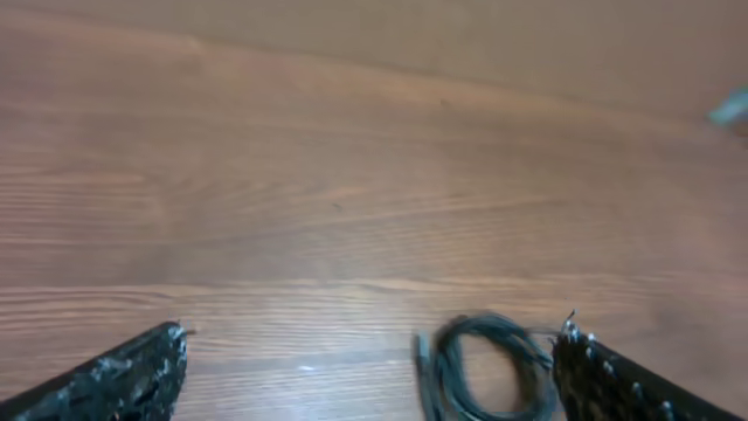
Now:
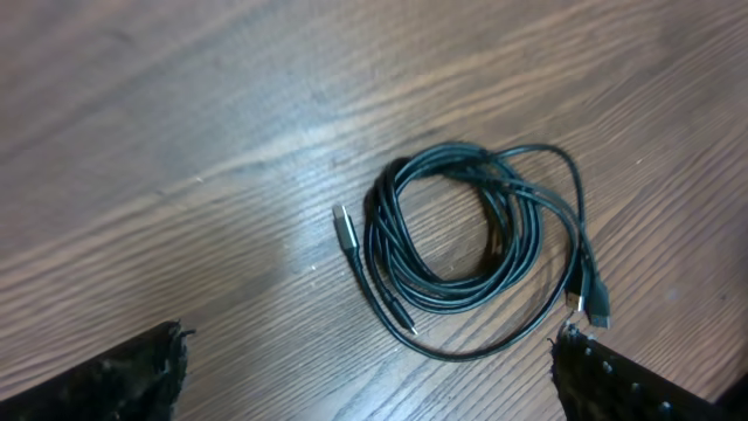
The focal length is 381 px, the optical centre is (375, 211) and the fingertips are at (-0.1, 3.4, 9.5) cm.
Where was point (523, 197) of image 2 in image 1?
[545, 370]
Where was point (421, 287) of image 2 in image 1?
[470, 409]
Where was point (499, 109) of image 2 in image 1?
[532, 314]
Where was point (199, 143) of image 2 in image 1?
[352, 264]
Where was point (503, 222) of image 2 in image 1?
[530, 387]
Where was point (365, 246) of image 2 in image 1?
[431, 365]
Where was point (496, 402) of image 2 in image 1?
out of view
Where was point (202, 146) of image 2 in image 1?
[353, 266]
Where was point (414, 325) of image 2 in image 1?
out of view
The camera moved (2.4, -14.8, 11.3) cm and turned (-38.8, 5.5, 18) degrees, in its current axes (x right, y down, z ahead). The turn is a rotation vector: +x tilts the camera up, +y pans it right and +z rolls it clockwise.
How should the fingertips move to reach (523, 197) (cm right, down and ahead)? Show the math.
Same point in image 1: (545, 370)
Lens distortion: small
With the camera's turn undone = (545, 370) rotated by (38.8, -5.5, -18) degrees = (501, 50)
Shift in y = 50 − 197 = -147 px
Pixels from centre = 50 − 211 = -161 px
Depth = (focal length × move down − pixels from centre × move ahead) ÷ shift = (381 × (-14.8) − (-161) × 11.3) ÷ (-147) = (-5638.8 − (-1819.3)) ÷ (-147) = -3819.5 ÷ (-147) = 26.0 cm
Right of the camera = (x − centre x) × depth ÷ focal length = (523 − 375) × 26.0 ÷ 381 = 10.1 cm
Down from the camera = (y − centre y) × depth ÷ focal length = (197 − 211) × 26.0 ÷ 381 = -1.0 cm
Offset = (right, down, depth) − fingertips = (10.1, -1.0, 26.0) − (-0.1, 3.4, 9.5) = (10.2, -4.4, 16.5) cm
Between the fingers? no
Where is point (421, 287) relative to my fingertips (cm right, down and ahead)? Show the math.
Same point in image 1: (470, 409)
Lens distortion: small
With the camera's turn undone = (470, 409) rotated by (38.8, -5.5, -18) degrees = (437, 108)
Shift in y = 108 − 287 = -179 px
Pixels from centre = 108 − 211 = -103 px
Depth = (focal length × move down − pixels from centre × move ahead) ÷ shift = (381 × (-14.8) − (-103) × 11.3) ÷ (-179) = (-5638.8 − (-1163.9)) ÷ (-179) = -4474.9 ÷ (-179) = 25.0 cm
Right of the camera = (x − centre x) × depth ÷ focal length = (421 − 375) × 25.0 ÷ 381 = 3.0 cm
Down from the camera = (y − centre y) × depth ÷ focal length = (287 − 211) × 25.0 ÷ 381 = 5.0 cm
Offset = (right, down, depth) − fingertips = (3.0, 5.0, 25.0) − (-0.1, 3.4, 9.5) = (3.1, 1.6, 15.5) cm
Between the fingers? no
